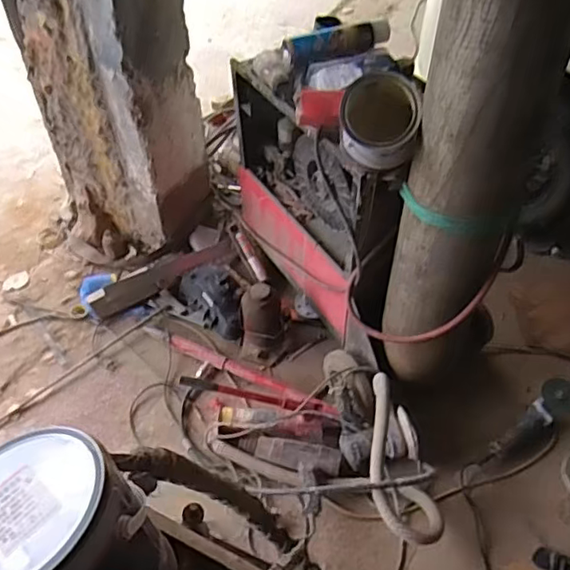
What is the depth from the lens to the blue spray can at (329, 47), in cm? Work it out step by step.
Opposite edges: (288, 54), (390, 29)
Real size across the view ≈ 26.7 cm
Apparent size = √((390 - 288)² + (54 - 29)²) = 105 px
Focal length ≈ 580 px
Distance from the camera = focal length · real size / apparent size = 580 · 26.7 / 105 = 147.5 cm
